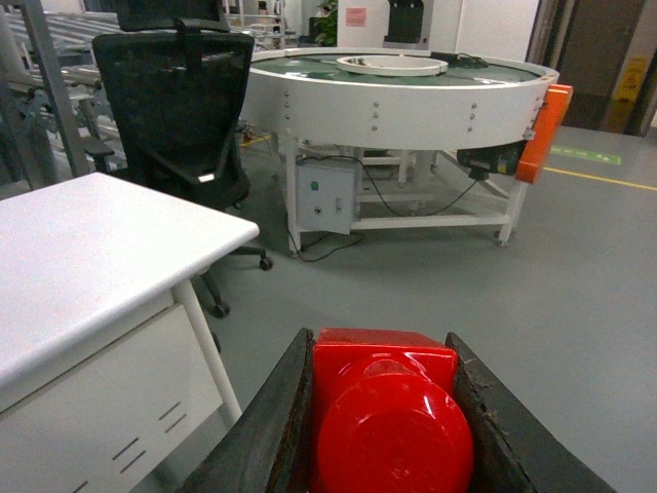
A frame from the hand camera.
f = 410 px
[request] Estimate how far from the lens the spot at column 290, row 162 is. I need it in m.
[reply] It's roughly 1.831 meters from the lens.
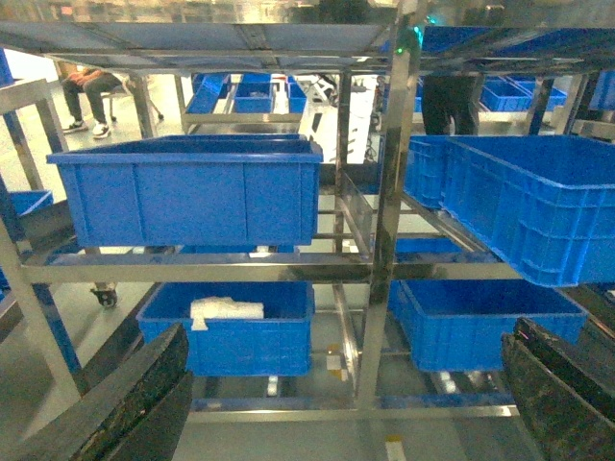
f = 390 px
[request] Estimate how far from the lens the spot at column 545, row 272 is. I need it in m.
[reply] It's roughly 0.585 meters from the lens.
